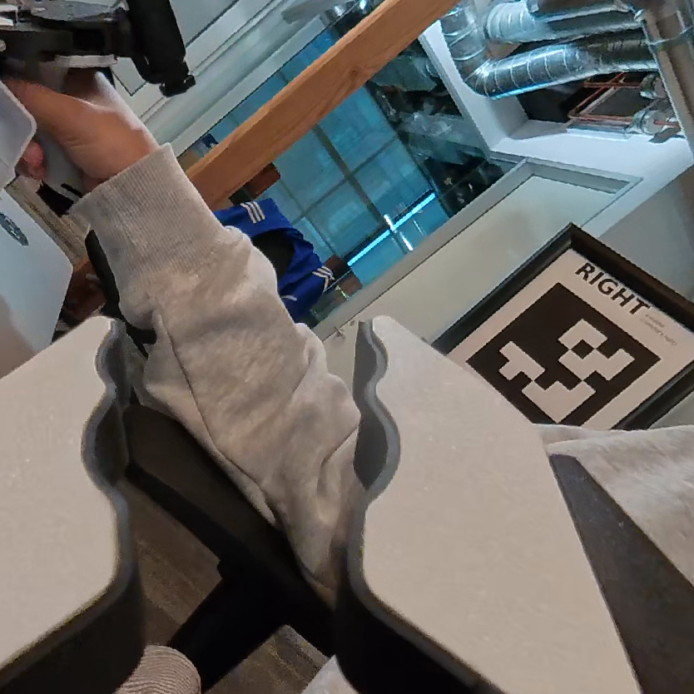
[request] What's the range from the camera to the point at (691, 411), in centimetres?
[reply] I'd estimate 306.1 cm.
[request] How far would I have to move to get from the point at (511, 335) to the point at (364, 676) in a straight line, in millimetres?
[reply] About 826 mm, straight-line.
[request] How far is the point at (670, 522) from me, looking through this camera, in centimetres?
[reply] Its depth is about 31.9 cm.
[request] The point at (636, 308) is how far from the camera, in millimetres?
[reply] Maybe 846 mm.
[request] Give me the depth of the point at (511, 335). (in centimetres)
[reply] 87.7 cm from the camera.
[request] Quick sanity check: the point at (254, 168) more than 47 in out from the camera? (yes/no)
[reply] yes
